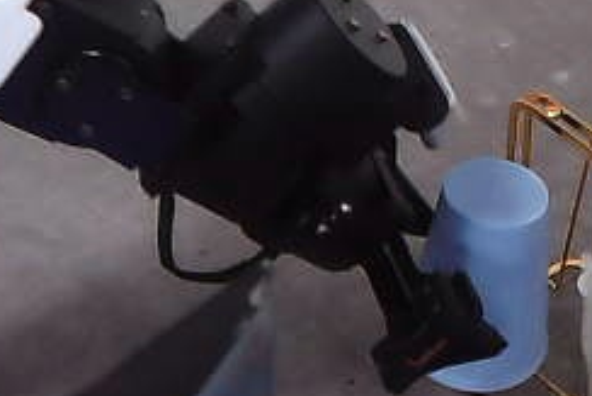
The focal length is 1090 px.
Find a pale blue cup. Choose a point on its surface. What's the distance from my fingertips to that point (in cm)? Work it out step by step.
Where the fingertips would meet: pixel (450, 290), depth ≈ 13.4 cm
Pale blue cup: pixel (488, 234), depth ≈ 54.1 cm
Ahead = object depth − fingertip depth = 54.1 − 13.4 = 40.7 cm
Right of the fingertips ≈ 1.9 cm
Down from the fingertips ≈ 5.1 cm
Straight-line distance = √(ahead² + right² + down²) = √(40.7² + 1.9² + 5.1²) = 41.1 cm
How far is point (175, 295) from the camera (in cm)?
68.6
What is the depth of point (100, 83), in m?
0.420
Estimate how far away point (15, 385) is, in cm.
62.7
